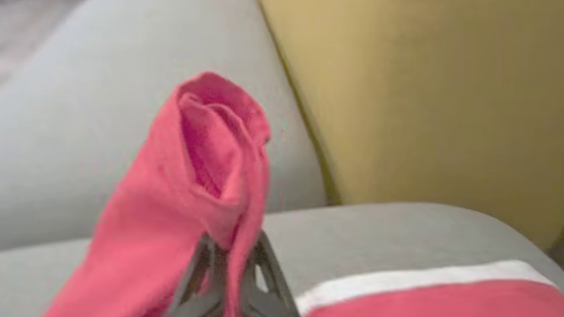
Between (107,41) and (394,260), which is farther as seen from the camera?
(107,41)

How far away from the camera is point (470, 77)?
1.415ft

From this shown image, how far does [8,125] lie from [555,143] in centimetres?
70.3

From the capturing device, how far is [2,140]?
0.540 m

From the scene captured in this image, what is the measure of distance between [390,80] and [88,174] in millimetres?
359

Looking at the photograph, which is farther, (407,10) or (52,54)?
(52,54)

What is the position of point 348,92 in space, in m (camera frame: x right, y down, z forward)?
(0.076, -0.076, 0.510)

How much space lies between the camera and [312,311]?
255 mm

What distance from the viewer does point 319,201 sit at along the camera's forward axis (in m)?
0.549

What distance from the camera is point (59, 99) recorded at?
61.9 cm

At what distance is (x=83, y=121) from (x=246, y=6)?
2.023ft

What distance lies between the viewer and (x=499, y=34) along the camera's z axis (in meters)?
0.412

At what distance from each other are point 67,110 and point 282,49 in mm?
458

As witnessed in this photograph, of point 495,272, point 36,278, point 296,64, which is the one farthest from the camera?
point 296,64

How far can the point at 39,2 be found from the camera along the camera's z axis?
2.826 m

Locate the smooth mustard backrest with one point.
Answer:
[447,38]

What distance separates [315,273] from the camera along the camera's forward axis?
317 mm

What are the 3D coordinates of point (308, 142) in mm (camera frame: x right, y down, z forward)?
(36, -20, 581)
